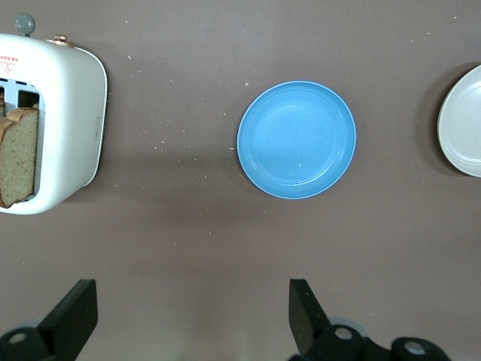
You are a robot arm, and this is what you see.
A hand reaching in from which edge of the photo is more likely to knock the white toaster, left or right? left
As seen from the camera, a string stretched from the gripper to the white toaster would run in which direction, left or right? left
